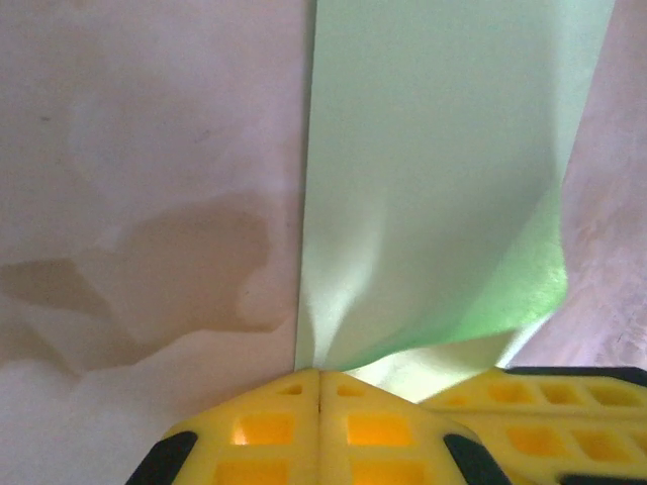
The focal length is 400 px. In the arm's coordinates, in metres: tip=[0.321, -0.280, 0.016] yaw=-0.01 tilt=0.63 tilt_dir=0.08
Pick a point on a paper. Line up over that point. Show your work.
Paper: at (435, 182)
Spot straight below the gripper: (316, 386)
Offset right in the picture ~ 0.034 m
Offset up in the picture ~ 0.045 m
Picture right, in the arm's axes = (cos(yaw), sin(yaw)) = (cos(-0.01), sin(-0.01)) = (1.000, -0.010)
Picture up, in the arm's axes = (-sin(yaw), cos(yaw)) = (0.010, 1.000)
Move = offset right * picture right + offset up * picture up = 0.034 * (1.000, -0.010) + 0.045 * (0.010, 1.000) = (0.034, 0.045) m
New position = tip + move = (0.321, -0.280) + (0.034, 0.045) = (0.355, -0.235) m
Distance to move = sqrt(0.034**2 + 0.045**2) = 0.056 m
Already lined up (within 0.02 m)? 0.056 >= 0.02, so no
